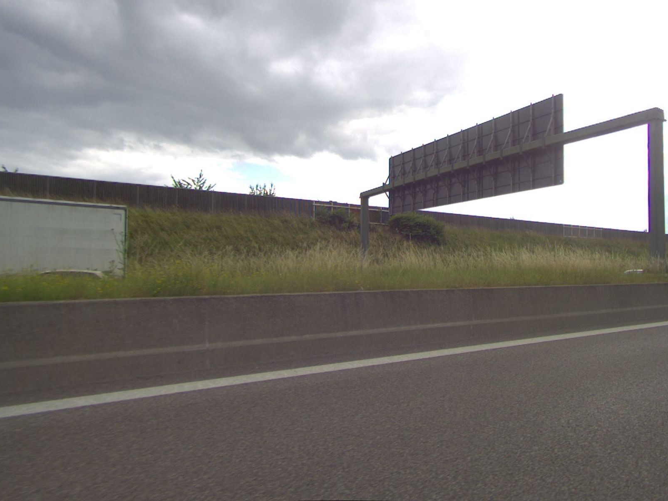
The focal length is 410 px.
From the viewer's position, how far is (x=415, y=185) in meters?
28.9

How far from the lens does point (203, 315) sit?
5.52 metres

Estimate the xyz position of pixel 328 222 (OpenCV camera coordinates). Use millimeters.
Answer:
(-483, -2633, 40526)

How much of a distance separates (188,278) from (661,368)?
672 cm

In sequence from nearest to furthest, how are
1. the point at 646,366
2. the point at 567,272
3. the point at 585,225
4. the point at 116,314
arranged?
the point at 116,314, the point at 646,366, the point at 567,272, the point at 585,225

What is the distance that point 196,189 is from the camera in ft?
120

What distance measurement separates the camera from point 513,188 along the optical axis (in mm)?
21783

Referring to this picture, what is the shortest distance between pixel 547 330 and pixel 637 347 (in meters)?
1.73

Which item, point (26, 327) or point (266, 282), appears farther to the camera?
point (266, 282)

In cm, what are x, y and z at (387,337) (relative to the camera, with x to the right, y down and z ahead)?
(90, 140, 688)

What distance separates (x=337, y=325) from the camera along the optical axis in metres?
6.49

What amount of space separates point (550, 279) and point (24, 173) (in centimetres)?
3540

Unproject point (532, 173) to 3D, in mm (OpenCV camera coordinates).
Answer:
(10199, -3771, 20805)

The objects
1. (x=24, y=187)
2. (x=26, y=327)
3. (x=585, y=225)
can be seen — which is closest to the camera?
(x=26, y=327)

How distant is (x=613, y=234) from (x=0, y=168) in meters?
82.3

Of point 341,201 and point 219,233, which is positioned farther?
point 341,201

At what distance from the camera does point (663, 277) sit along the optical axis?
1261 cm

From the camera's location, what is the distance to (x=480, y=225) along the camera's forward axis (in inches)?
2039

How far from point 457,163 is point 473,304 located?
709 inches

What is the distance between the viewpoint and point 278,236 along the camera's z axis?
3570cm

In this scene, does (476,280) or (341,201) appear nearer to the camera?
(476,280)

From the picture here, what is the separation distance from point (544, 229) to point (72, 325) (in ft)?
214

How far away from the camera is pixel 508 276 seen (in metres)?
9.28
